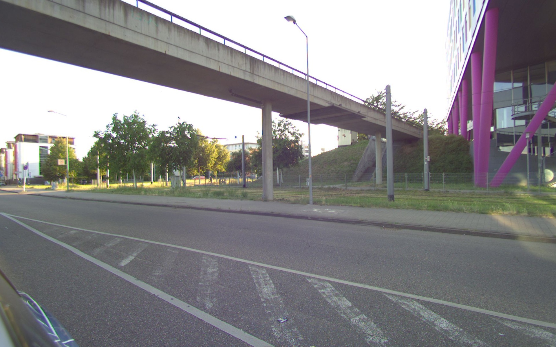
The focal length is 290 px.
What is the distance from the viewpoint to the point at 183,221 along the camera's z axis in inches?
406

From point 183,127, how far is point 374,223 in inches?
754

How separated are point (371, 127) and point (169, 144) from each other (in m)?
19.1

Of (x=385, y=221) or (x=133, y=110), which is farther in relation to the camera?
(x=133, y=110)

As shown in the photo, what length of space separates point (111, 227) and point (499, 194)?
22.0 metres

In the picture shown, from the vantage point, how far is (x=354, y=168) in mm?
39338

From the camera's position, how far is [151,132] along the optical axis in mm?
28245

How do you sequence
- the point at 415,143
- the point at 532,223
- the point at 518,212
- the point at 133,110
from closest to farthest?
1. the point at 532,223
2. the point at 518,212
3. the point at 133,110
4. the point at 415,143

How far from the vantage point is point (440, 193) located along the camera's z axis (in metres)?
20.6

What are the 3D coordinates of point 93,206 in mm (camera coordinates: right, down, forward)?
(-10113, 1862, 16214)

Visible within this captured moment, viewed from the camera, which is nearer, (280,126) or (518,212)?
(518,212)

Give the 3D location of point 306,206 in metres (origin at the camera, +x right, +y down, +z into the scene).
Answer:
(1.55, 1.57, 13.52)

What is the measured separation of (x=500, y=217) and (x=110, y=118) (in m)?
30.9

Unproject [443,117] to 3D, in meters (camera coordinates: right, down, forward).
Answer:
(41.02, -12.87, 69.88)

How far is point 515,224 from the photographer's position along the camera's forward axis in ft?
26.7

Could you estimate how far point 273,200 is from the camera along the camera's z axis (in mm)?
17546

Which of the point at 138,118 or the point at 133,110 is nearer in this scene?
the point at 133,110

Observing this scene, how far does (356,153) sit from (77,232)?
39.0 m

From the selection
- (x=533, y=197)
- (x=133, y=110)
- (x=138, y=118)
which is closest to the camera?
(x=533, y=197)

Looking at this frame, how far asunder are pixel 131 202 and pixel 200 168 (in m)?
40.9

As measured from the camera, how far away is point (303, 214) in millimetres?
11194

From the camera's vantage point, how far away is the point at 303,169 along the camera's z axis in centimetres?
4444

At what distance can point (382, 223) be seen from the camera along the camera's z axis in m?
9.07
